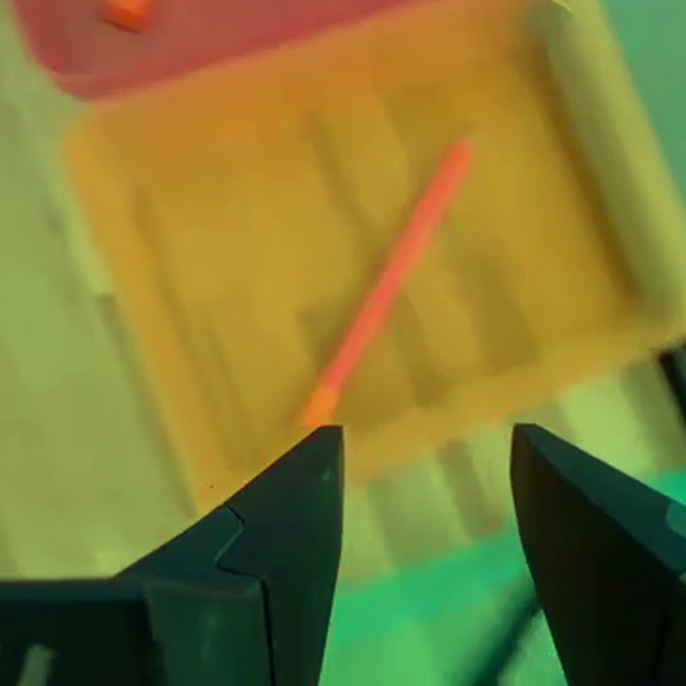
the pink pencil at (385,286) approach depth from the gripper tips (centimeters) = 22.7
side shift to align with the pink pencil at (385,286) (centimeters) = 0.6 left
